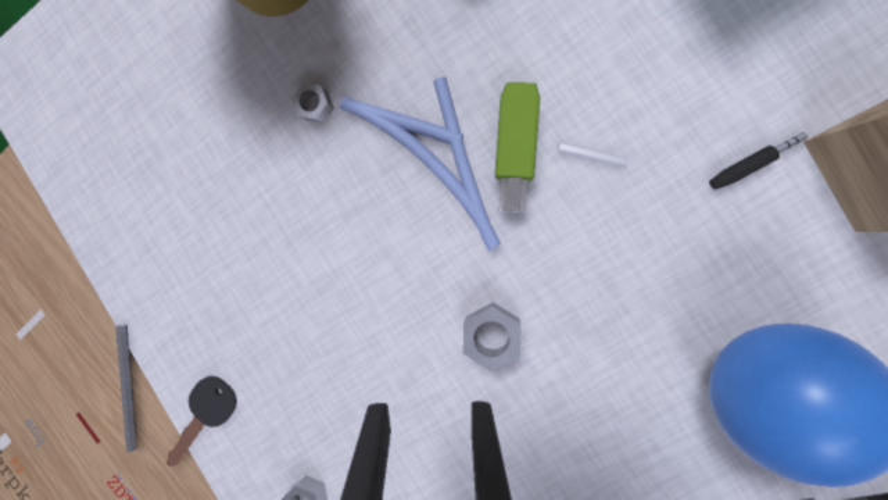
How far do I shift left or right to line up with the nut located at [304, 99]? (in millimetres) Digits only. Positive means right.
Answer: -65
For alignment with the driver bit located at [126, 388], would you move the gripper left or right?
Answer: left
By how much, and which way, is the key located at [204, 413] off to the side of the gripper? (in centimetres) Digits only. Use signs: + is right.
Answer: -12.5
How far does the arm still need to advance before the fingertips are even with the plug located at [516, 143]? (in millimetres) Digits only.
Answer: 103
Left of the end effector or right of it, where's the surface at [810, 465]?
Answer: right
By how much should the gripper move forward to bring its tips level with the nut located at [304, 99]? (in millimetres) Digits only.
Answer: 137
